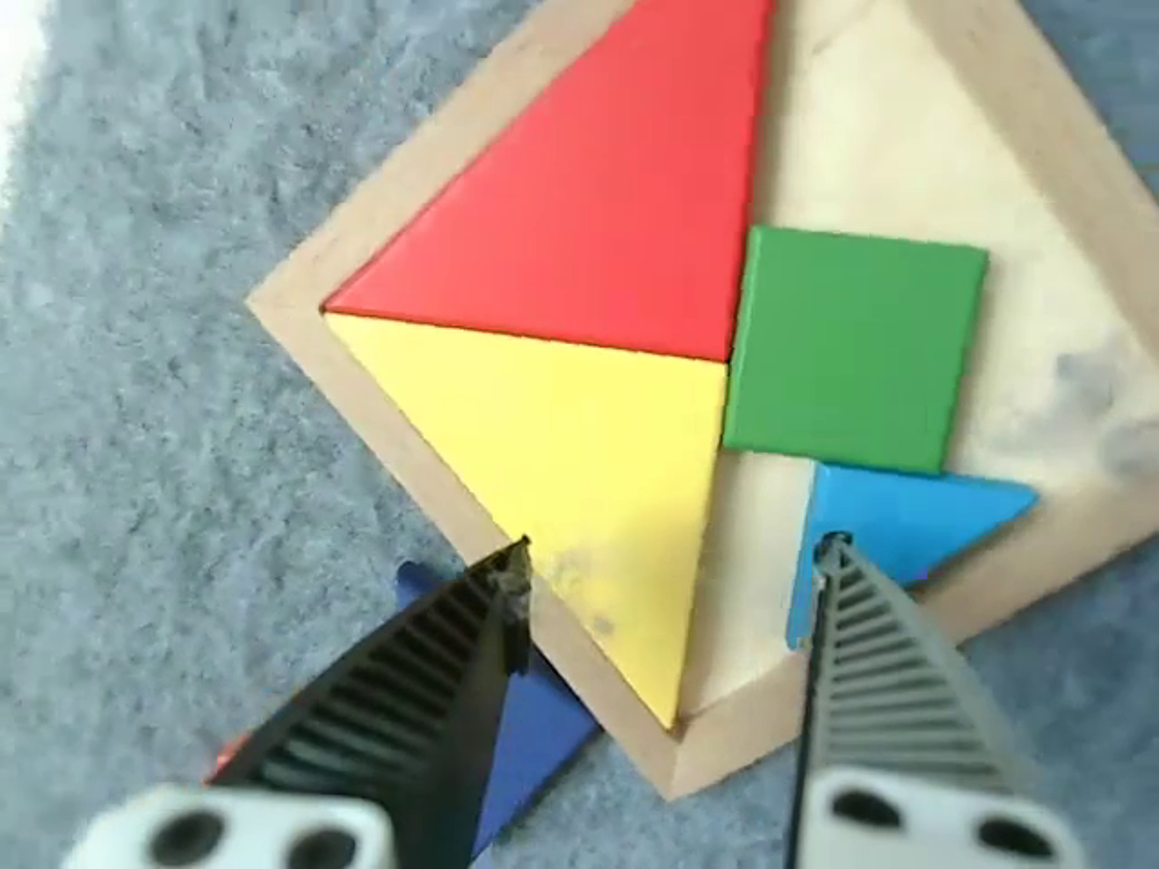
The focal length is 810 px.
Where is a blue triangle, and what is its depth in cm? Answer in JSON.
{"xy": [906, 516], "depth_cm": 13.5}
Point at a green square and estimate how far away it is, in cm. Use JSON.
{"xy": [852, 344], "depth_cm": 12.9}
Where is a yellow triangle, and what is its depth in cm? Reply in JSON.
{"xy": [562, 453], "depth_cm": 14.1}
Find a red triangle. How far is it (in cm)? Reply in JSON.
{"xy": [605, 183], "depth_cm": 12.9}
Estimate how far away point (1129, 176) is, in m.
0.118
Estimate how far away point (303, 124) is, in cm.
14.2
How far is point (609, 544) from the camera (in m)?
0.144
